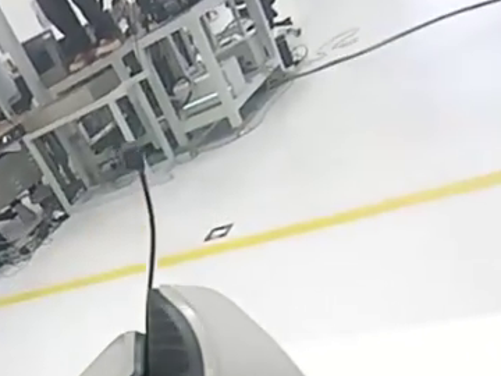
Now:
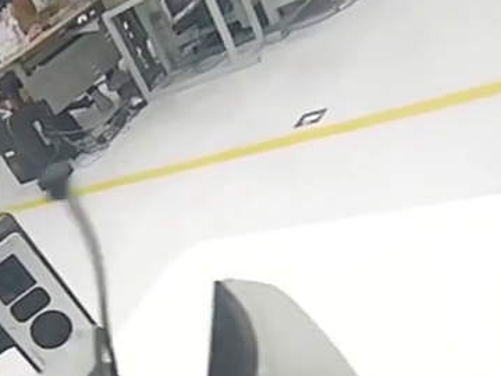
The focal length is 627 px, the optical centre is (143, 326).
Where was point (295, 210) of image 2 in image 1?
hidden
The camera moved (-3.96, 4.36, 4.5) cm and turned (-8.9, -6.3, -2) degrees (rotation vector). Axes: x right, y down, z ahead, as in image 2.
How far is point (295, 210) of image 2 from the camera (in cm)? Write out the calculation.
Same point in image 1: hidden, so can't triangulate
Estimated depth: about 213.0 cm
